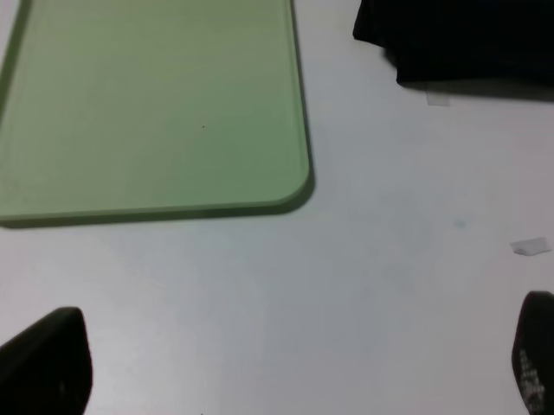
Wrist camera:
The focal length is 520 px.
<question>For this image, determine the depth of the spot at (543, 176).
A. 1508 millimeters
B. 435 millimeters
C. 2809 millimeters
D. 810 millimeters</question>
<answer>B</answer>
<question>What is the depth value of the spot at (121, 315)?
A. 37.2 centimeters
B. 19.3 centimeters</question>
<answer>A</answer>
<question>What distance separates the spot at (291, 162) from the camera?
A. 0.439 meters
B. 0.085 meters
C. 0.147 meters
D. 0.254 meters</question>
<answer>A</answer>
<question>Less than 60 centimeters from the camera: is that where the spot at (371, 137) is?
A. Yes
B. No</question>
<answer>A</answer>
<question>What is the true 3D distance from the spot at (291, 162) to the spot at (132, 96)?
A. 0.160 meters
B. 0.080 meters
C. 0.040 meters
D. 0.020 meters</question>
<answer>A</answer>
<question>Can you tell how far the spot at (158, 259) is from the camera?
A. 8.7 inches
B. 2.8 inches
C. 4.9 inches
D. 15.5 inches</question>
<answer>D</answer>
